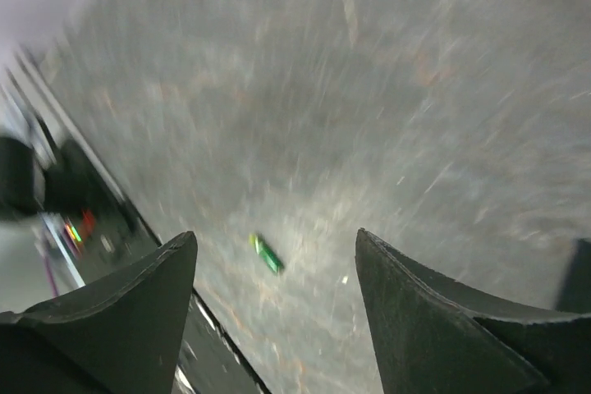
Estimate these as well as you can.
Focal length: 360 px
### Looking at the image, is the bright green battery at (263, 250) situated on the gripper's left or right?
For the bright green battery at (263, 250), it's left.

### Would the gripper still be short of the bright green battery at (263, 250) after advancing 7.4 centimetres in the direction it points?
yes

